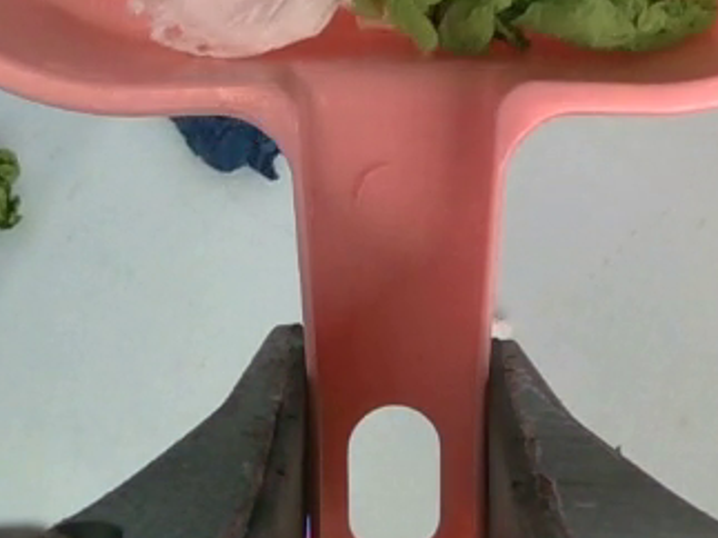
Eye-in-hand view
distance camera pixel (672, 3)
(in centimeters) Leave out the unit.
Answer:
12.6
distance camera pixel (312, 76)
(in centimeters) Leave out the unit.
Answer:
11.9
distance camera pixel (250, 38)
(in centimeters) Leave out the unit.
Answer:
12.6
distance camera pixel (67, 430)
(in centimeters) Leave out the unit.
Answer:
44.5
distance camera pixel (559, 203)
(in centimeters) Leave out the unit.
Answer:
57.8
